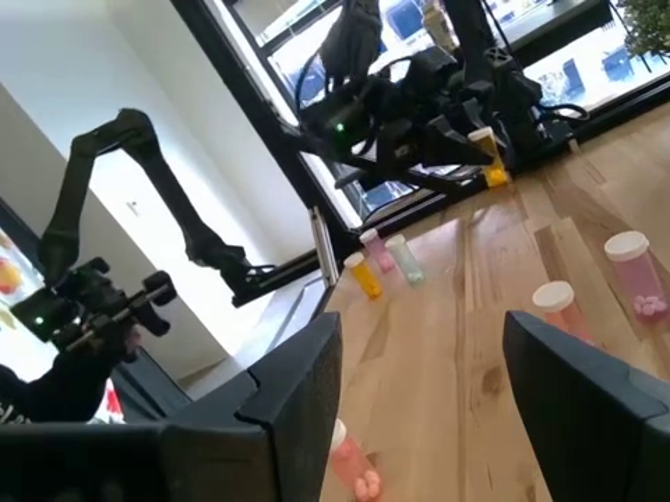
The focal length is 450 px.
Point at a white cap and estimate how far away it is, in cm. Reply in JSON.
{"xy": [627, 244], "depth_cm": 30.9}
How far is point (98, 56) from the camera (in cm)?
310.9
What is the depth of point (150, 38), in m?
3.282
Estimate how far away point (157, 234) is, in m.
3.026
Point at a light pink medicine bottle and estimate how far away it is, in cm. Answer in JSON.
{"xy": [352, 466], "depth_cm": 30.9}
